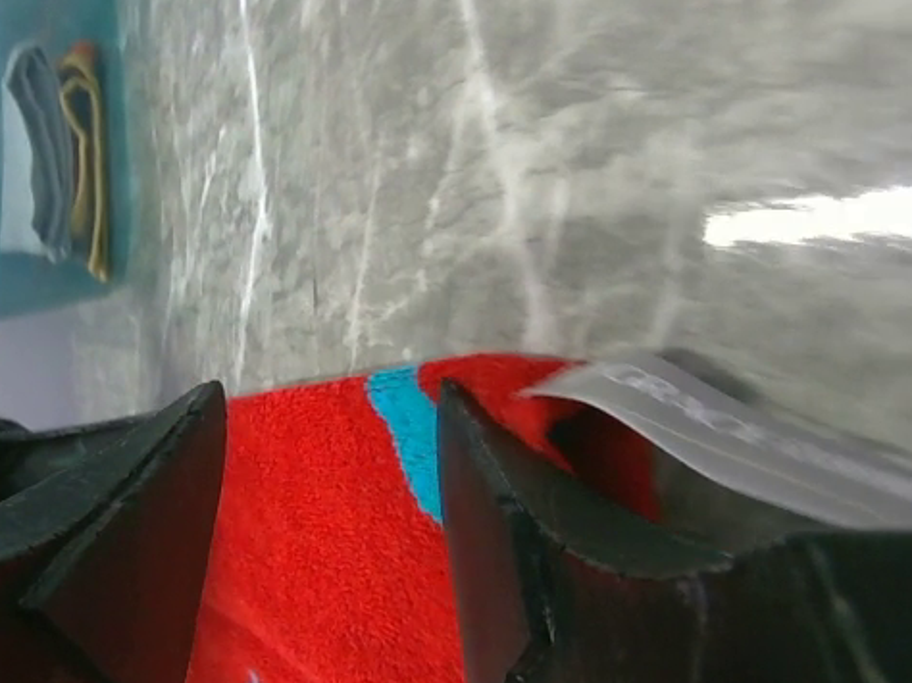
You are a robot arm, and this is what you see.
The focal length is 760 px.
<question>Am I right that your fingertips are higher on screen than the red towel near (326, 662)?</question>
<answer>yes</answer>
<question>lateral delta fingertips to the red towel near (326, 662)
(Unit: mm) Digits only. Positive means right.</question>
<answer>-3</answer>
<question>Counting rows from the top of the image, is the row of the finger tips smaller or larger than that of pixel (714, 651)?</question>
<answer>smaller</answer>
